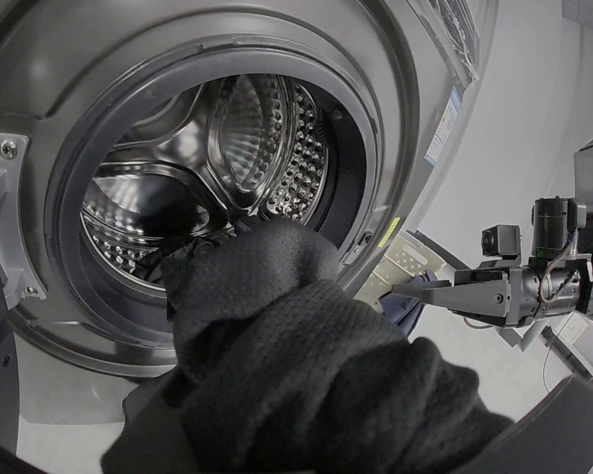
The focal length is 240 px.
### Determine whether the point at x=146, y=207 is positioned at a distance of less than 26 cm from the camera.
No

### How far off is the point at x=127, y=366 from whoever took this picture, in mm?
~225 mm

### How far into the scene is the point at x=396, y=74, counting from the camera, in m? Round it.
~0.20 m

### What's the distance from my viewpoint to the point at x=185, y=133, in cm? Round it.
~36 cm

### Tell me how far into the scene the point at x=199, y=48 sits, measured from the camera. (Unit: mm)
~93 mm

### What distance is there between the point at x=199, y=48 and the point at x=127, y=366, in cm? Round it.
~33 cm

